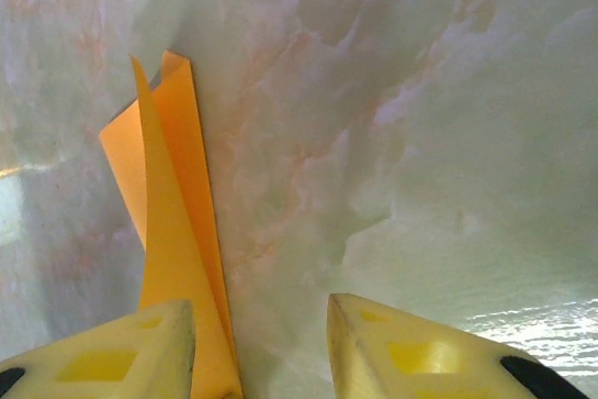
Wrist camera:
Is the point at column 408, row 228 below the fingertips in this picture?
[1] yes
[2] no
2
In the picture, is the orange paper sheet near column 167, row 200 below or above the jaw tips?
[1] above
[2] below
1
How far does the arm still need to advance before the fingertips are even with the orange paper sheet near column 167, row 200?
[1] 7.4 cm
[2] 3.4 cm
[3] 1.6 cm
1
